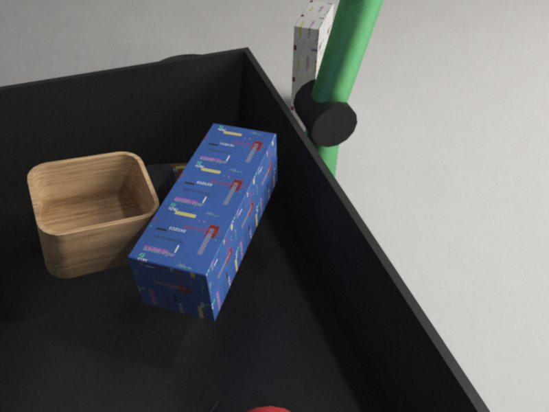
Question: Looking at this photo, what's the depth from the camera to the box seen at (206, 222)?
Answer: 47 cm.

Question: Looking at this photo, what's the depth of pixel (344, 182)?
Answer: 78 cm.

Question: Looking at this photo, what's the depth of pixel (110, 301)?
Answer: 62 cm.

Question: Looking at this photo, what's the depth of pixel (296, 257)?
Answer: 67 cm.

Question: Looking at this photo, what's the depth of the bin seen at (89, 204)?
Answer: 56 cm.

